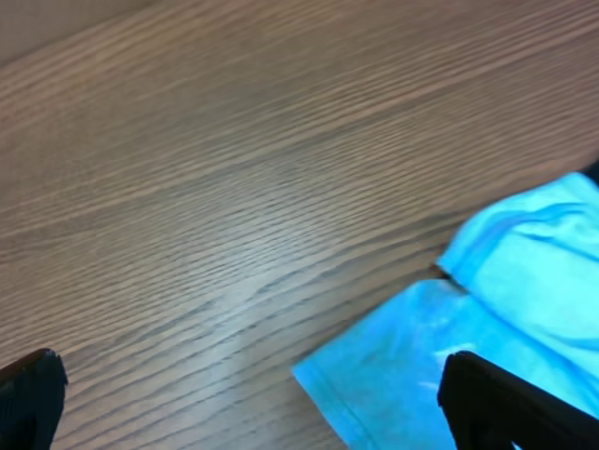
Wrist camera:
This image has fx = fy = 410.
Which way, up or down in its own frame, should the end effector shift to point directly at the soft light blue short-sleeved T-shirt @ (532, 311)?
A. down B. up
A
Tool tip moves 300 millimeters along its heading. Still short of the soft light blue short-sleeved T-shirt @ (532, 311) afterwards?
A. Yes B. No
B
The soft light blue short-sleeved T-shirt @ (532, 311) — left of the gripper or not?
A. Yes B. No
B
